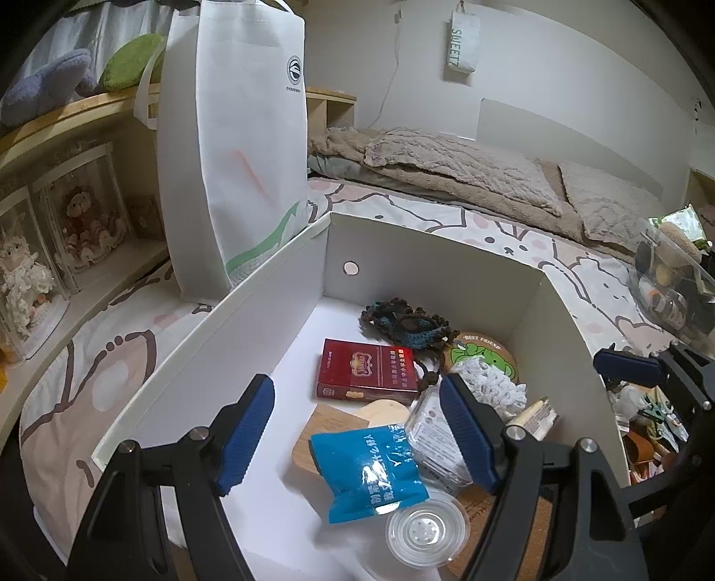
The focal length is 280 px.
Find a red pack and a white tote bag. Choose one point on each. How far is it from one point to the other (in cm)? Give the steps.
Red pack: at (358, 372), depth ≈ 24.0 cm
White tote bag: at (232, 124), depth ≈ 22.0 cm
Gap in the image plane ≈ 28.2 cm
Depth gap = 24.0 - 22.0 = 2.0 cm
Straight-line distance = √(gap in the image plane² + depth gap²) = √(28.2² + 2.0²) = 28.3 cm
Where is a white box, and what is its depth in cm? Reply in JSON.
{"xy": [271, 325], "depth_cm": 22.6}
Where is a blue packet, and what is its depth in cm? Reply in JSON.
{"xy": [368, 466], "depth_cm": 14.9}
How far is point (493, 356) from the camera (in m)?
0.286
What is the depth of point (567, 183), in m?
0.756
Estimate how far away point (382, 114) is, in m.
1.020
